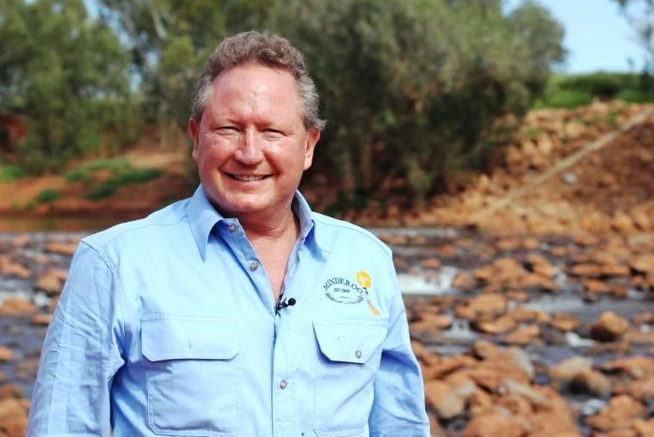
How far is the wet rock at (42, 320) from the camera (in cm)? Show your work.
Edge pixels: (31, 319), (51, 319)
Actual span ≈ 23.2 cm
Span in pixels = 51 − 31 = 20 px
Focal length ≈ 950 px
Distance from the camera = focal length × actual span ÷ span in pixels = 950 × 23.2 ÷ 20 = 1102.0 cm
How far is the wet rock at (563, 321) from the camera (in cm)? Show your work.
Edge pixels: (550, 318), (579, 325)
Actual span ≈ 35.6 cm
Span in pixels = √((579 − 550)² + (325 − 318)²) = 30 px
Distance from the camera = focal length × actual span ÷ span in pixels = 950 × 35.6 ÷ 30 = 1127.3 cm
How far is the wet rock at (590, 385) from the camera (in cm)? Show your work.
Edge pixels: (571, 379), (611, 388)
Actual span ≈ 36.0 cm
Span in pixels = √((611 − 571)² + (388 − 379)²) = 41 px
Distance from the camera = focal length × actual span ÷ span in pixels = 950 × 36.0 ÷ 41 = 834.1 cm
